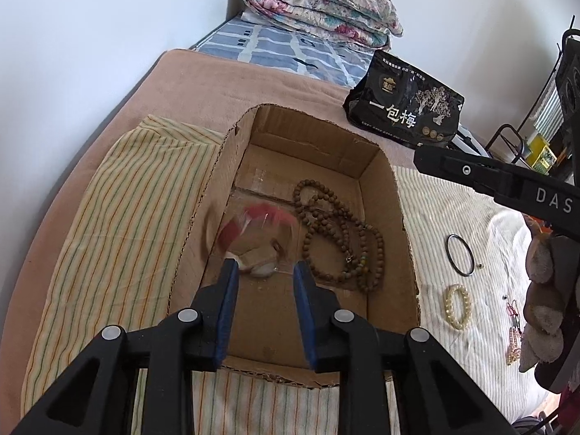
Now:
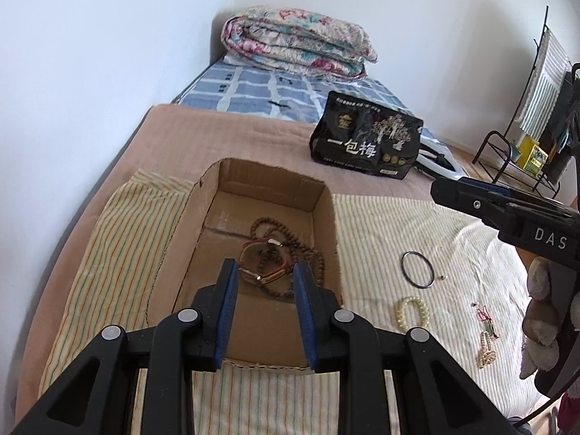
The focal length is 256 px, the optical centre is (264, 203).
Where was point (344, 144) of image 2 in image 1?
[386, 109]
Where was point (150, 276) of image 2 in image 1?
[162, 251]
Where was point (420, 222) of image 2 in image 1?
[458, 204]
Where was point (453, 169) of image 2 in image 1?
[478, 151]
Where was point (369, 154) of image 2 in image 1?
[409, 124]
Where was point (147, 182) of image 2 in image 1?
[160, 129]
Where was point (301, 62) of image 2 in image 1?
[324, 26]
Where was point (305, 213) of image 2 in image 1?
[350, 180]
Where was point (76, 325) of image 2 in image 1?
[61, 317]
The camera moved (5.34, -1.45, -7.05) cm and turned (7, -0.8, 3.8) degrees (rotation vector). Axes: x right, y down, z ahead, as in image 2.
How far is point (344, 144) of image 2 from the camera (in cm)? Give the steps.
Same point in image 1: (386, 109)
Lens distortion: too large to triangulate
Depth by eye: about 48.7 cm
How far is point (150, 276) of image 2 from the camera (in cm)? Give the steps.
Same point in image 1: (162, 251)
Lens distortion: too large to triangulate
Depth by eye: about 27.4 cm
